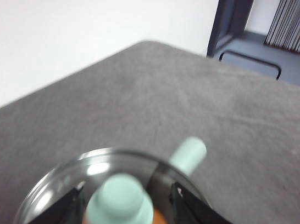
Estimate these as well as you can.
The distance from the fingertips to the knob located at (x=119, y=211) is 1.6 inches.
